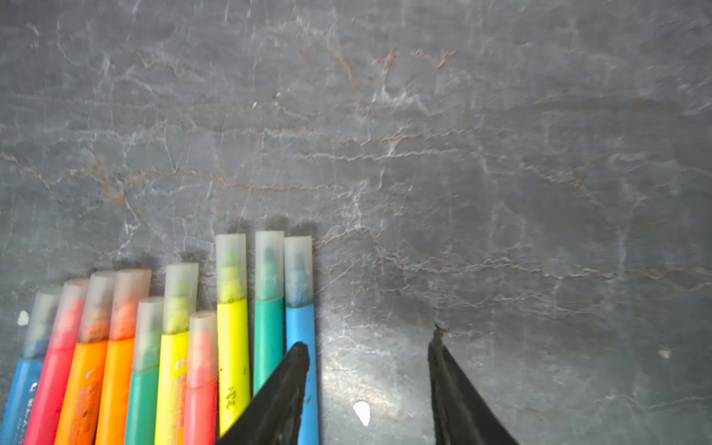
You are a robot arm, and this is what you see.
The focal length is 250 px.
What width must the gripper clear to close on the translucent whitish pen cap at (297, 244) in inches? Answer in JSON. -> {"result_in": 0.6}
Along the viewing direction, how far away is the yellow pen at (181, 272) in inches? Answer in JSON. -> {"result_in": 5.6}
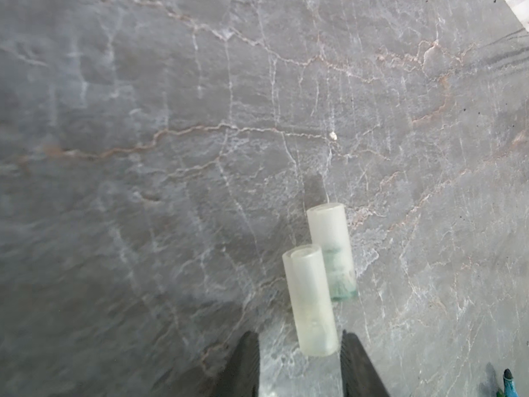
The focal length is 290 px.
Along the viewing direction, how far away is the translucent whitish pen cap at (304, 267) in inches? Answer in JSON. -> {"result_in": 4.1}
